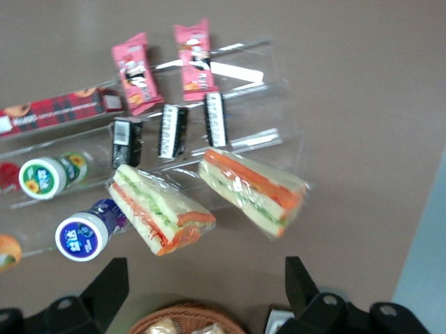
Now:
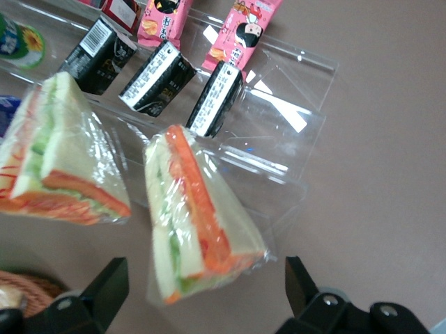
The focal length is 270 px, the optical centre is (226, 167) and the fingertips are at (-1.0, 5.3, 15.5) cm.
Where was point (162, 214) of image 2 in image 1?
[242, 201]
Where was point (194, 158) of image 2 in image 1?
[233, 160]
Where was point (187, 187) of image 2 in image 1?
[244, 178]
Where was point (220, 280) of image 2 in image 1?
[294, 212]
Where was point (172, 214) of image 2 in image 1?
[248, 197]
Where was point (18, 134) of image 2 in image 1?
[137, 213]
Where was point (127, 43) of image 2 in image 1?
[135, 121]
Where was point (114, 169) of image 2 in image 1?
[188, 199]
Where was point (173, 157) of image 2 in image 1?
[222, 168]
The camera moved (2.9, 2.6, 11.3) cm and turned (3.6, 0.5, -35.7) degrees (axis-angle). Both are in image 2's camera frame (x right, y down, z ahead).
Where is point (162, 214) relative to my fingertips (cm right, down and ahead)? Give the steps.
Match in image 1: (242, 201)
Lens distortion: small
Corrected for the turn = (242, 201) rotated by (-3.6, -0.5, 35.7) degrees = (212, 220)
Shift in x = 212 − 162 = 50 px
Pixels from centre = 212 − 226 = -14 px
Depth = (focal length × move right − pixels from centre × move ahead) ÷ shift = (270 × 2.9 − (-14) × 11.3) ÷ 50 = (783 − (-158.2)) ÷ 50 = 941.2 ÷ 50 = 18.8 cm
Right of the camera = (x − centre x) × depth ÷ focal length = (162 − 226) × 18.8 ÷ 270 = -4.5 cm
Down from the camera = (y − centre y) × depth ÷ focal length = (214 − 167) × 18.8 ÷ 270 = 3.3 cm
Offset = (right, down, depth) − fingertips = (-4.5, 3.3, 18.8) − (-1.0, 5.3, 15.5) = (-3.5, -2.0, 3.3) cm
Would the fingertips close on that exact spot? no
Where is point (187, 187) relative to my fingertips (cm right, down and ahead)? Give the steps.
Match in image 1: (244, 178)
Lens distortion: small
Corrected for the turn = (244, 178) rotated by (-3.6, -0.5, 35.7) degrees = (227, 202)
Shift in x = 227 − 187 = 40 px
Pixels from centre = 227 − 226 = 1 px
Depth = (focal length × move right − pixels from centre × move ahead) ÷ shift = (270 × 2.9 − 1 × 11.3) ÷ 40 = (783 − 11.3) ÷ 40 = 771.7 ÷ 40 = 19.3 cm
Right of the camera = (x − centre x) × depth ÷ focal length = (187 − 226) × 19.3 ÷ 270 = -2.8 cm
Down from the camera = (y − centre y) × depth ÷ focal length = (187 − 167) × 19.3 ÷ 270 = 1.4 cm
Offset = (right, down, depth) − fingertips = (-2.8, 1.4, 19.3) − (-1.0, 5.3, 15.5) = (-1.8, -3.9, 3.8) cm
Would the fingertips close on that exact spot? no
